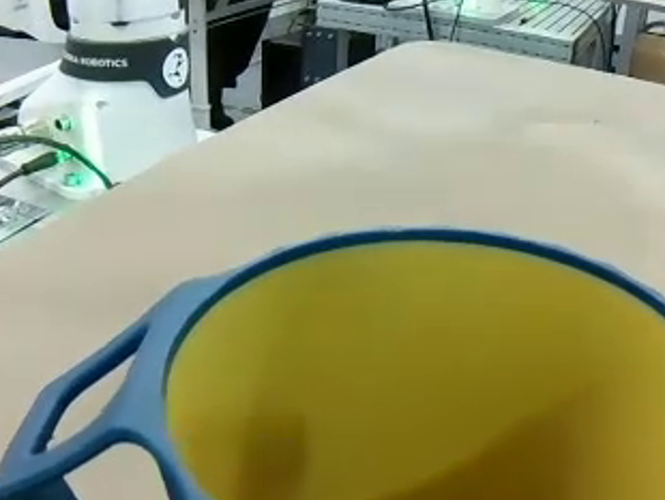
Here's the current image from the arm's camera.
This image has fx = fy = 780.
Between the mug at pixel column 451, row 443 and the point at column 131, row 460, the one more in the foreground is the mug at pixel column 451, row 443.
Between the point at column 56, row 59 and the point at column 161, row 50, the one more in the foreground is the point at column 161, row 50.
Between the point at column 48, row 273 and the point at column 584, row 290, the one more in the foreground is the point at column 584, row 290.
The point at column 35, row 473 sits 96 millimeters from the camera.
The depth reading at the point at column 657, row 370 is 104 millimeters.
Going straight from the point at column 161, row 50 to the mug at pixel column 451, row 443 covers 617 millimeters.
